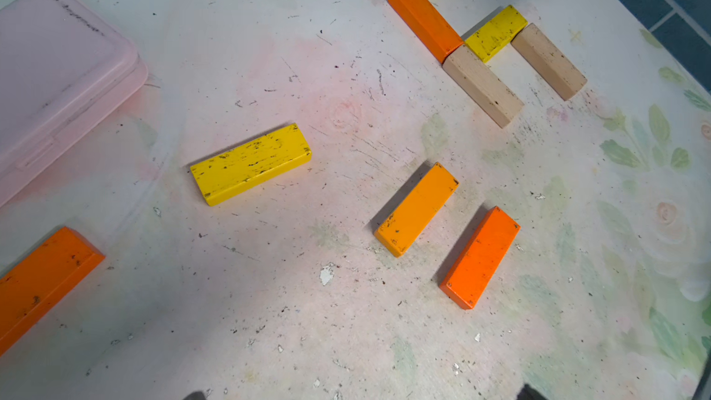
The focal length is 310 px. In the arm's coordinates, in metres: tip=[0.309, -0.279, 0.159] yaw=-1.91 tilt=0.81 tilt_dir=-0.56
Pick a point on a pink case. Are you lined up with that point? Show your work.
Pink case: at (13, 104)
Going straight down, the gripper lands at: (319, 353)
Gap right in the picture ≈ -0.209 m
Gap up in the picture ≈ 0.150 m
Picture right, in the arm's axes = (cos(yaw), sin(yaw)) = (cos(-1.91), sin(-1.91)) = (-0.333, -0.943)
Picture up, in the arm's axes = (-sin(yaw), cos(yaw)) = (0.943, -0.333)
Move = gap right × picture right + gap up × picture up = -0.209 × (-0.333, -0.943) + 0.150 × (0.943, -0.333) = (0.211, 0.147) m
Target = tip + move = (0.309, -0.279) + (0.211, 0.147) = (0.520, -0.132) m
Length of the move = √(0.211² + 0.147²) = 0.257 m
Lined up (within 0.02 m)? 0.257 ≥ 0.02, so no
